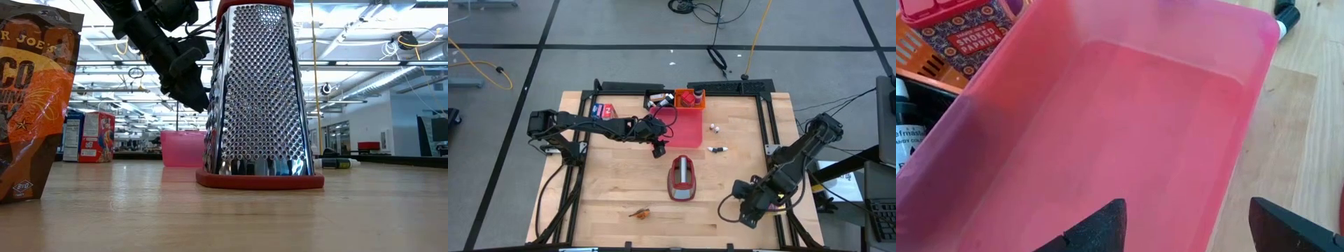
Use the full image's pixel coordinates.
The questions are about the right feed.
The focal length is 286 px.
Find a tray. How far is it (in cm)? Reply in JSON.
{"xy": [1140, 129], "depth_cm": 24.7}
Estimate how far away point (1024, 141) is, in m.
0.25
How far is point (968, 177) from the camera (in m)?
0.21
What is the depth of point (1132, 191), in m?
0.23
